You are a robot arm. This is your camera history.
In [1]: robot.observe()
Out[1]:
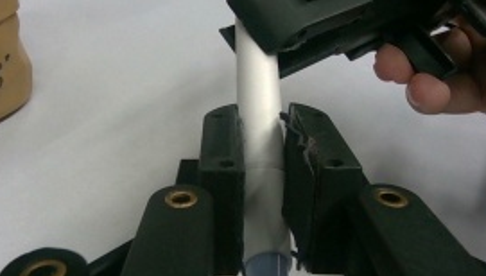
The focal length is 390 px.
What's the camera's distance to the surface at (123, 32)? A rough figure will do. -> 304 millimetres.
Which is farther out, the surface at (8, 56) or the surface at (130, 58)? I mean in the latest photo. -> Farther: the surface at (130, 58)
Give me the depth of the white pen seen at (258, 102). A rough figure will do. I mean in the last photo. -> It's 97 millimetres away.
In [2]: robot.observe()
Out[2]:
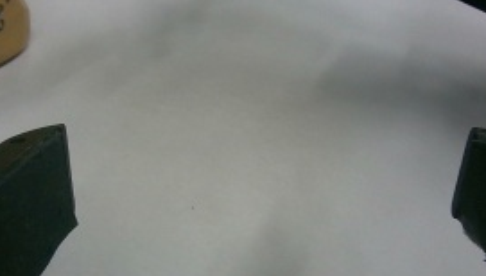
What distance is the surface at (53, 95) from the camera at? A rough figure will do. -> Somewhere near 206 millimetres.
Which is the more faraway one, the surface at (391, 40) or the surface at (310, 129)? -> Probably the surface at (391, 40).
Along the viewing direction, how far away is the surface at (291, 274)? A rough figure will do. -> Its depth is about 170 millimetres.
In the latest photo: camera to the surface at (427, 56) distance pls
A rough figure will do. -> Around 347 millimetres.
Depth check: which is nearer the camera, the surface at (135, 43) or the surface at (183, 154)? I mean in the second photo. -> Going with the surface at (183, 154).
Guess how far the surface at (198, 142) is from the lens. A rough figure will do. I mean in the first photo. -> 231 millimetres.
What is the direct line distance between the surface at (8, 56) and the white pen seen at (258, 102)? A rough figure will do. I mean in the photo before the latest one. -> About 158 millimetres.
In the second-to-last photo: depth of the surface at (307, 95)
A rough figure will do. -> Close to 293 millimetres.
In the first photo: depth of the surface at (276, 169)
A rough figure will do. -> 91 millimetres.
